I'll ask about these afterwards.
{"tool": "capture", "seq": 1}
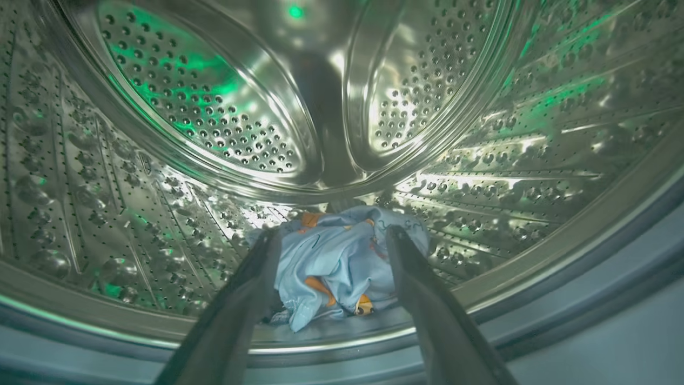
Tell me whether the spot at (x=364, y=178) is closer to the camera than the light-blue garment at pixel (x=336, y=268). Nope
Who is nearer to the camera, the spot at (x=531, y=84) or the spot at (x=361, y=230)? The spot at (x=361, y=230), by the look of it.
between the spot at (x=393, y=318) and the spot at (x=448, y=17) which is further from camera The spot at (x=448, y=17), I'd say.
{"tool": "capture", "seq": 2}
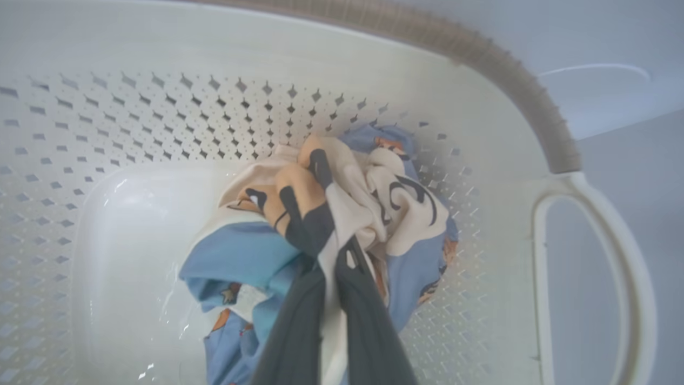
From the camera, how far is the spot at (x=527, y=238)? It's about 13.0 centimeters away.
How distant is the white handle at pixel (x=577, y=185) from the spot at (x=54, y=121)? Best guess: 25.6 centimeters.
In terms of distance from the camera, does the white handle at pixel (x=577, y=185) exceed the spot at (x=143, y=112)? Nope
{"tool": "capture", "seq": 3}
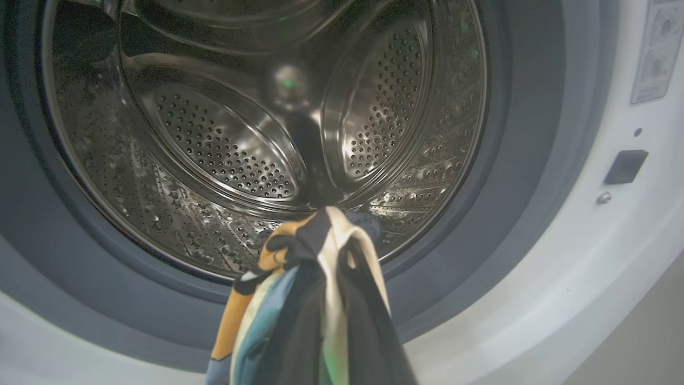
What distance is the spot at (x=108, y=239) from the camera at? Somewhere near 17.8 centimeters.
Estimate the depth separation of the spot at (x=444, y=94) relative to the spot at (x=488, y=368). Roughly 19.2 centimeters farther from the camera.
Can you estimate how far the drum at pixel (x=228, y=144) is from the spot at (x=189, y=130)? Just about 6.3 centimeters.
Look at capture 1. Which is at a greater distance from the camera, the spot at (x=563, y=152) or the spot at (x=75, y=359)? The spot at (x=563, y=152) is the farther one.
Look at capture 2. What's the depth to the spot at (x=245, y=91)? It's about 13.5 centimeters away.
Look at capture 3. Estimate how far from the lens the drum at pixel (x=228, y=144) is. 46.0 centimeters, roughly.
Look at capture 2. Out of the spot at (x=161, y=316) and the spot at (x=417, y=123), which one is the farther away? The spot at (x=161, y=316) lies farther out.
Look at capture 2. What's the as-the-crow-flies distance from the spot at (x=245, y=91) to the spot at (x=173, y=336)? About 19.0 centimeters.
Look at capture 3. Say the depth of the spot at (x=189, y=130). Its depth is about 42.4 centimeters.
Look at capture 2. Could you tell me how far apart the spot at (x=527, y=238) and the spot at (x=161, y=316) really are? Roughly 24.9 centimeters.
